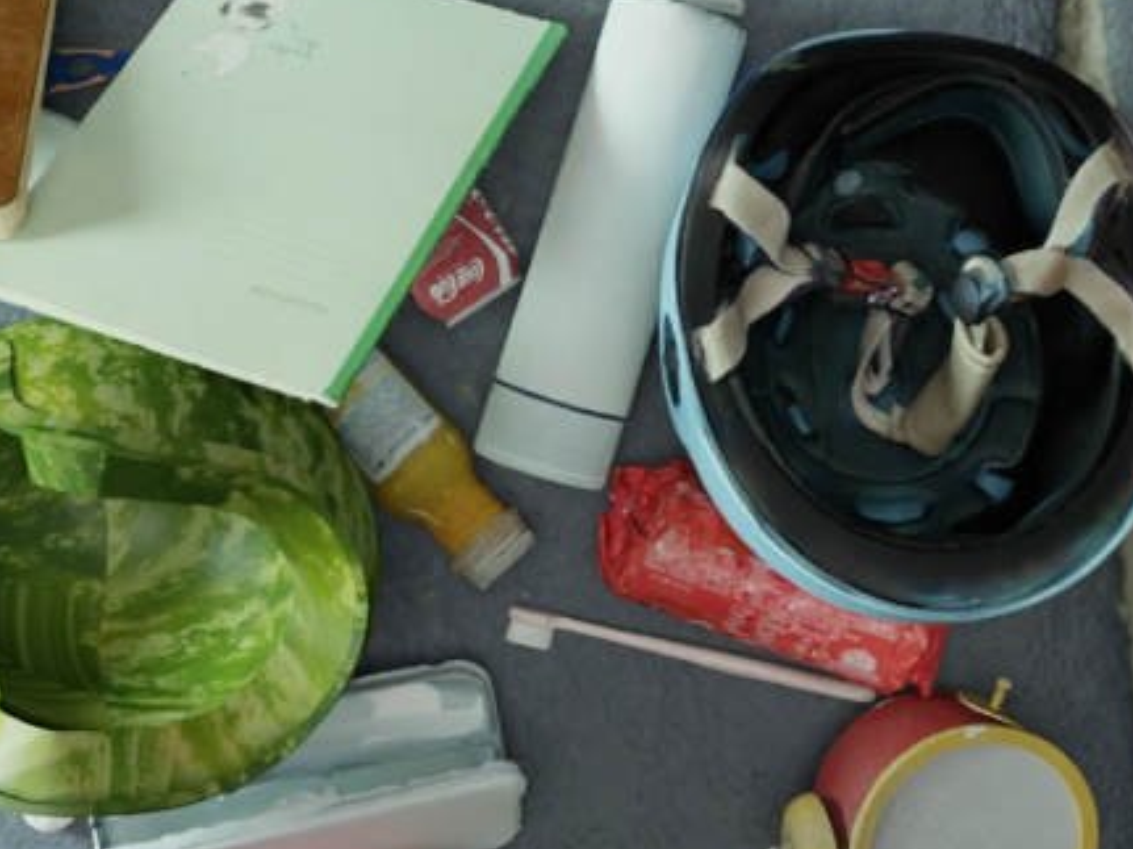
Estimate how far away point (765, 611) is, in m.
1.087
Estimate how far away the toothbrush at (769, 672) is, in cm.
117.0
